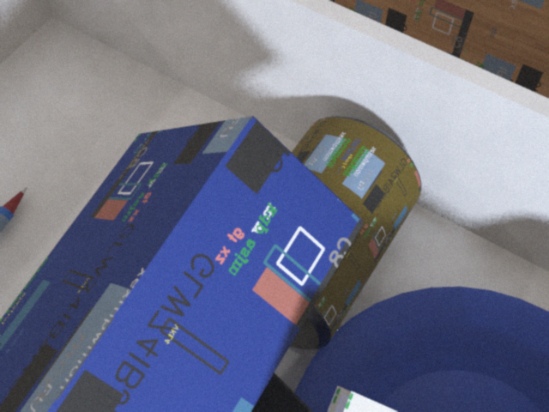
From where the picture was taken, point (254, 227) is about 268 mm away.
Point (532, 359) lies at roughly 395 mm from the camera.
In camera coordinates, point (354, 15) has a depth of 379 mm.
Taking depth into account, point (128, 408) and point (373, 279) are 216 mm apart.
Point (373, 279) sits 431 mm from the camera.
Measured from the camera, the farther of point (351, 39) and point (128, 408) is point (351, 39).
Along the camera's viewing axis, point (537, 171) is 377 mm out.
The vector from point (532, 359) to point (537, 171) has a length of 101 mm.
